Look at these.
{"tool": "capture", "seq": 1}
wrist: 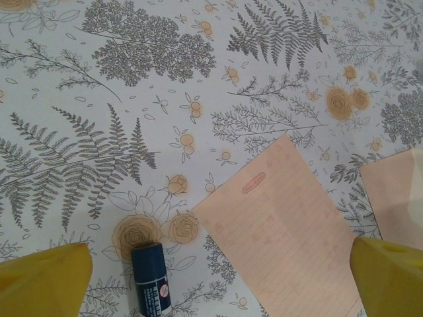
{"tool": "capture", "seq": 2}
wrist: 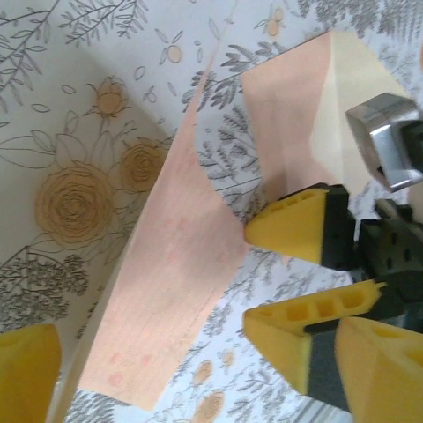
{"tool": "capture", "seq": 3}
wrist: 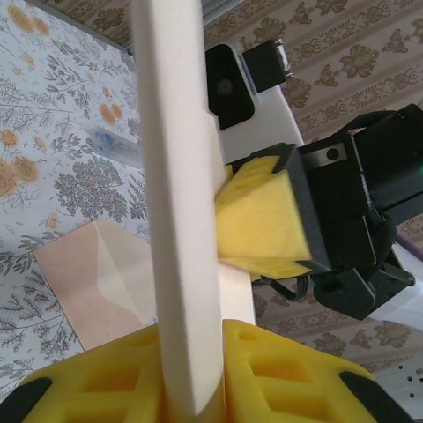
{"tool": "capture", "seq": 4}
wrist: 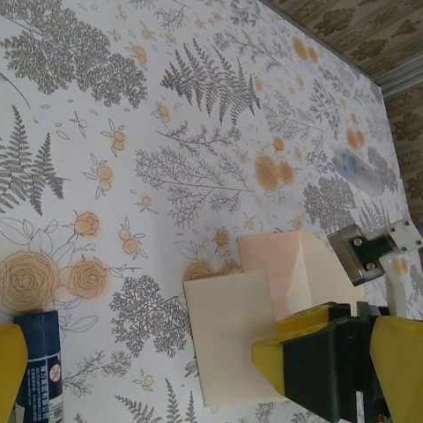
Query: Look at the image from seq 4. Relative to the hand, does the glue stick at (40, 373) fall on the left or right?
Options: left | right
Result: left
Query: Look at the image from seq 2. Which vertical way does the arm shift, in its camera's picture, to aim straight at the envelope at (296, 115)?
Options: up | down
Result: up
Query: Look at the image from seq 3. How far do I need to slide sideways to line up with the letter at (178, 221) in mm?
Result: 4 millimeters to the left
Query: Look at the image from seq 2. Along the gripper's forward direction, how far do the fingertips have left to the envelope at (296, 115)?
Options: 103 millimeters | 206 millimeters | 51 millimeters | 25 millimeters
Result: 206 millimeters
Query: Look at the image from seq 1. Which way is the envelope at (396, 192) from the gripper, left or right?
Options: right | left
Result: right
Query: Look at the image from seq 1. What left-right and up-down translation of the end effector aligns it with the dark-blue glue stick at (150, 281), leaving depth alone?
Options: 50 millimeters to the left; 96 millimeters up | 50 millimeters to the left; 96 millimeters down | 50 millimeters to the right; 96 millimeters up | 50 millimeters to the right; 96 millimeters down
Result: 50 millimeters to the left; 96 millimeters down
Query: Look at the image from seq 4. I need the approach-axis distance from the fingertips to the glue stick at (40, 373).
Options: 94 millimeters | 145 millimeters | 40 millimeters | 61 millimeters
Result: 61 millimeters
